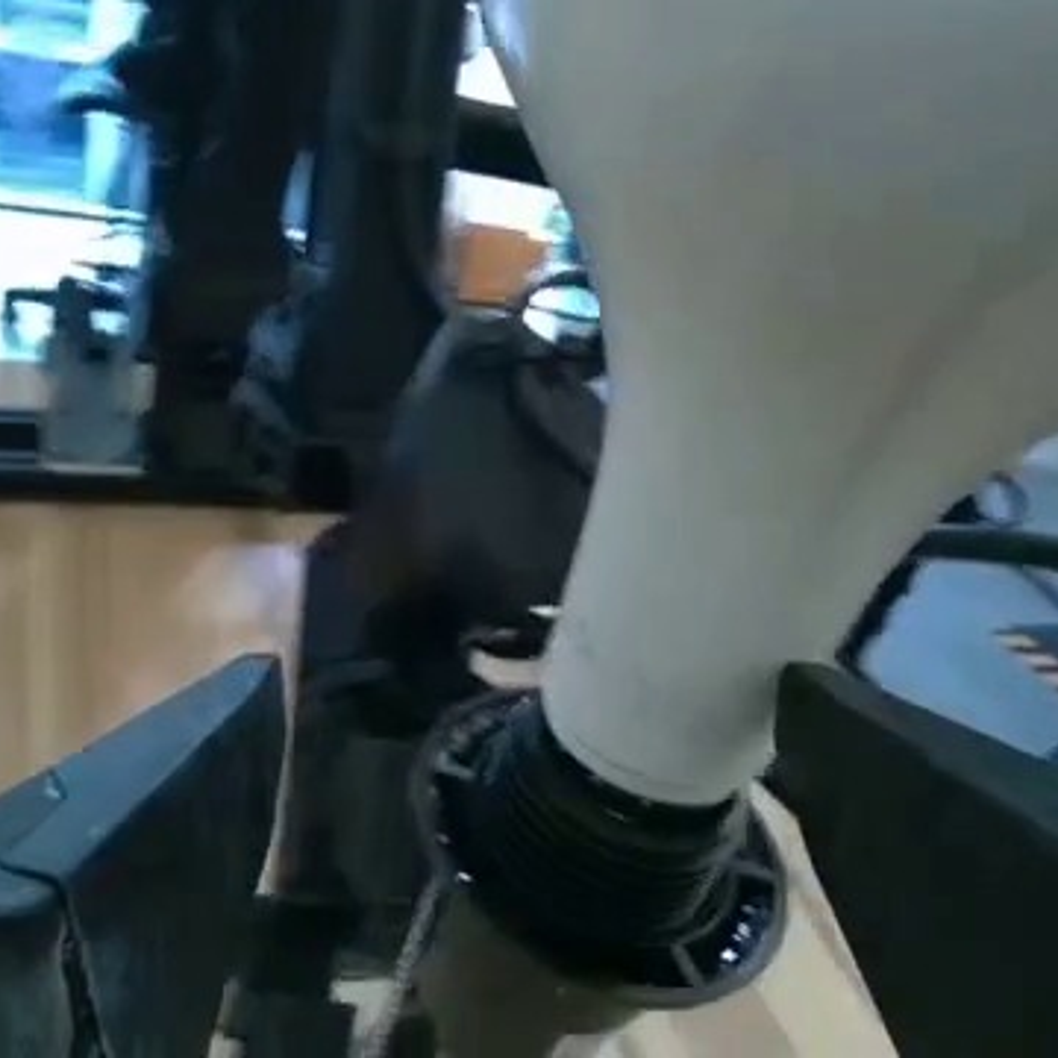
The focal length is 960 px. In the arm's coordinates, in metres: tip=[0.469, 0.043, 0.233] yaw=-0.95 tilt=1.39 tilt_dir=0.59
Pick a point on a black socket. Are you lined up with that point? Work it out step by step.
Black socket: pixel (603, 856)
Going straight down, the gripper lands at: (446, 911)
Offset right in the image ≈ 0.018 m
Offset up in the image ≈ -0.003 m
Image right, in the arm's axes = (cos(yaw), sin(yaw)) = (cos(-0.95), sin(-0.95)) = (0.582, -0.813)
Image up, in the arm's axes = (-sin(yaw), cos(yaw)) = (0.813, 0.582)
Move = offset right × image right + offset up × image up = 0.018 × (0.582, -0.813) + (-0.003) × (0.813, 0.582) = (0.008, -0.016) m
Goal = tip + move = (0.469, 0.043) + (0.008, -0.016) = (0.477, 0.027) m
Length of the move = √(0.008² + (-0.016)²) = 0.018 m
Lined up (within 0.02 m)? 0.018 < 0.02, so yes
